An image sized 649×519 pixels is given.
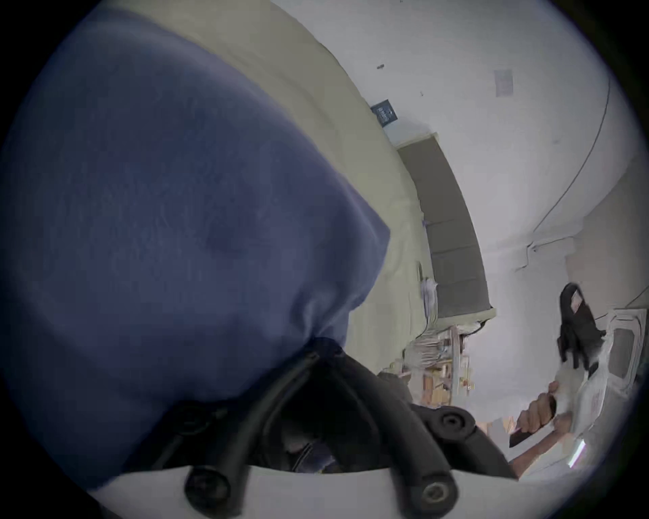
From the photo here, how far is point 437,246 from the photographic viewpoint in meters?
0.88

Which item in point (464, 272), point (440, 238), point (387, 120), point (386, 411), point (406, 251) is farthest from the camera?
point (387, 120)

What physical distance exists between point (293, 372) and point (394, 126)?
4.649 ft

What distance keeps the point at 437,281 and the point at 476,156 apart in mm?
1273

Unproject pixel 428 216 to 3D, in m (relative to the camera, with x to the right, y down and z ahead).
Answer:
(0.555, -0.237, 0.922)

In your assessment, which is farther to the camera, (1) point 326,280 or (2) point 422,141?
(2) point 422,141

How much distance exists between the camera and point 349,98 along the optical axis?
1.331ft

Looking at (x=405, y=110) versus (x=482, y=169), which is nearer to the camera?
(x=405, y=110)

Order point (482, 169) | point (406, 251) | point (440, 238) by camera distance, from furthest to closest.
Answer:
point (482, 169) > point (440, 238) > point (406, 251)

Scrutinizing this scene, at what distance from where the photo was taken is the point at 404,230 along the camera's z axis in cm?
52.9

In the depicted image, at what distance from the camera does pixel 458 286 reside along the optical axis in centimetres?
78.8

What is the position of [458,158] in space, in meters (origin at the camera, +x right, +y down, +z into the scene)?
(1.132, -0.866, 1.213)

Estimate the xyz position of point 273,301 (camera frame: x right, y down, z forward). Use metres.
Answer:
(-0.027, 0.022, 0.098)

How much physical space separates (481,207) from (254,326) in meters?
1.85

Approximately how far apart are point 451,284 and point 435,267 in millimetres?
121

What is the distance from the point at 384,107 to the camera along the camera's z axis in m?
0.88

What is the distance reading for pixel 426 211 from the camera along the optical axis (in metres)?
0.93

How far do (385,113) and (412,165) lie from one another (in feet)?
1.25

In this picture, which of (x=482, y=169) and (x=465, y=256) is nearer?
(x=465, y=256)

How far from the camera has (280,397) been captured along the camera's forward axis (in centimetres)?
6.3

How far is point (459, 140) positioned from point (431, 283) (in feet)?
3.89

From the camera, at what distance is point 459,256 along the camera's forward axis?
81.2 centimetres

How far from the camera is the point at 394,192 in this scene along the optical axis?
531 mm
